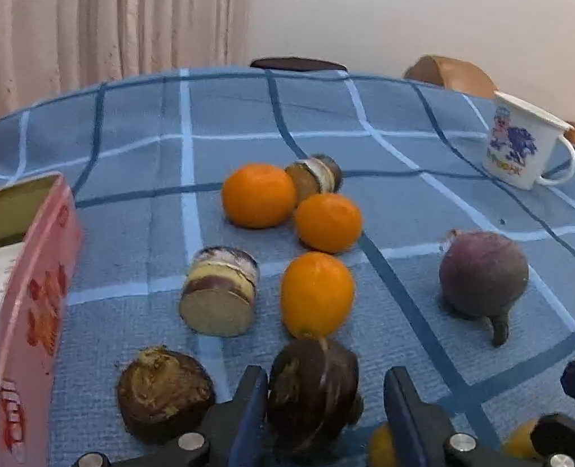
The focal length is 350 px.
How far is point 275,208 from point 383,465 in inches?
6.15

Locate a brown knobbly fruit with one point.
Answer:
(164, 395)

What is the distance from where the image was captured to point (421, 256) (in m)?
0.212

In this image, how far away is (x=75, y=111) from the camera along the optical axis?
34.0 centimetres

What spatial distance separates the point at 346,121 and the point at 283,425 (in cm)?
37.2

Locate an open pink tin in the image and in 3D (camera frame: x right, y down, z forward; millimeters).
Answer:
(37,293), at (-120, 22, 131)

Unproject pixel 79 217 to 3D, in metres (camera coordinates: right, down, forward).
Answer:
(-0.160, -0.018, 0.232)

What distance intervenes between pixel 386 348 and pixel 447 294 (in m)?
0.047

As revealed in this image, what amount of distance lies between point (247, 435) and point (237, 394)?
0.017m

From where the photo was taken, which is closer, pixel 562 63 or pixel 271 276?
pixel 271 276

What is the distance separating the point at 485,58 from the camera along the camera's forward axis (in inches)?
80.44

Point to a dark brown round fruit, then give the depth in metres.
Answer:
(313, 400), 0.098 metres

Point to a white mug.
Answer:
(523, 149)

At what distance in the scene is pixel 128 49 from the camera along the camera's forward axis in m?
1.225

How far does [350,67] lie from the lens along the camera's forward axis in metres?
2.375

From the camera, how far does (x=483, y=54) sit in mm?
2032

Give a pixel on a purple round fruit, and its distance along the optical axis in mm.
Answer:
(484,273), 147 mm

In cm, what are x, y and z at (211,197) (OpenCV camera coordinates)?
(-5.7, -2.8, 25.5)

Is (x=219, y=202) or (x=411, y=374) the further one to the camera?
(x=219, y=202)

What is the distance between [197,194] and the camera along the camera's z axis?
257mm

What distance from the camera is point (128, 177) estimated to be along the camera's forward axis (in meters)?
0.279
